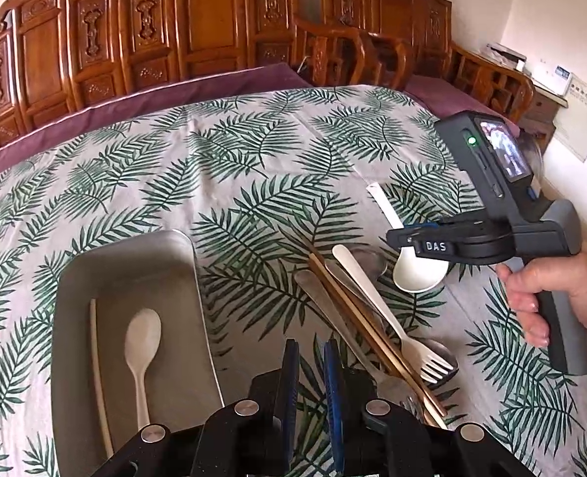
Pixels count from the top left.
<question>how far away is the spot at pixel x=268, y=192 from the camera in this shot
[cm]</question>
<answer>35.1 cm</answer>
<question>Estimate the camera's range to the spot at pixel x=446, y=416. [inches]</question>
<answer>7.2 in</answer>
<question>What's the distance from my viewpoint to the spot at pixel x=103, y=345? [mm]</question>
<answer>210 mm</answer>
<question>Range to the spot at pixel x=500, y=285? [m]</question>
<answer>0.274 m</answer>
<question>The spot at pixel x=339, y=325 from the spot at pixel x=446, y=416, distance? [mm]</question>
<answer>116 mm</answer>
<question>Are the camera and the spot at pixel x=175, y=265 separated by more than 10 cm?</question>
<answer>yes</answer>
